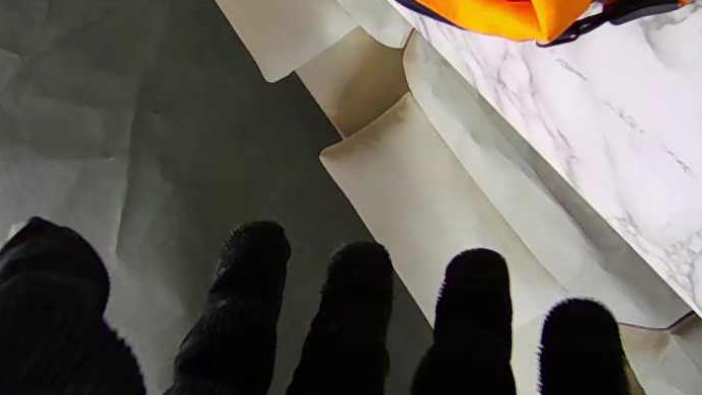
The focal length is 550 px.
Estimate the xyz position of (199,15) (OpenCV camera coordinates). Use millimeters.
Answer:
(-219, -260, 770)

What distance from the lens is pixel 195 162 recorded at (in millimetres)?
707

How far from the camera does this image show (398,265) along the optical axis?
67.4 cm

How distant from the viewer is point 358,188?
2.304 feet

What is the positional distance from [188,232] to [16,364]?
0.643m

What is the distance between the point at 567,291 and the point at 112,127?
0.601 m

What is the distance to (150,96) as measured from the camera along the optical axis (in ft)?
2.409

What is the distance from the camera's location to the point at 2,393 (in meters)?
0.059

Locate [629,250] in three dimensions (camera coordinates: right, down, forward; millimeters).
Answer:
(289, 55, 610)

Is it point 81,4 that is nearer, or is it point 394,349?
point 394,349

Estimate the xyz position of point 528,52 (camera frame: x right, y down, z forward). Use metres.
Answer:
(0.108, -0.089, 0.350)

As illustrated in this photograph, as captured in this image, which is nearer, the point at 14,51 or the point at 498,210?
the point at 498,210

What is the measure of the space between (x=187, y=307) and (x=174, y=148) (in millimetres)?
209

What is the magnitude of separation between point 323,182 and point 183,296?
0.223 metres

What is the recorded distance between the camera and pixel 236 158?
71.1cm

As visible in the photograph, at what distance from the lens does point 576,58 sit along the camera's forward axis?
1.007 ft

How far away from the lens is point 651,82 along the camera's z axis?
265 mm

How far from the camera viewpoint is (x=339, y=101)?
0.737 meters

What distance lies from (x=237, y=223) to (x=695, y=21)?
0.552 metres

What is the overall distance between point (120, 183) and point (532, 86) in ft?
1.763

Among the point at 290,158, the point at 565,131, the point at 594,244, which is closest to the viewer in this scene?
the point at 565,131

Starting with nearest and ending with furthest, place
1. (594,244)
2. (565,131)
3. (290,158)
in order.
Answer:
(565,131) → (594,244) → (290,158)

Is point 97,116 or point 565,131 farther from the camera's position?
point 97,116
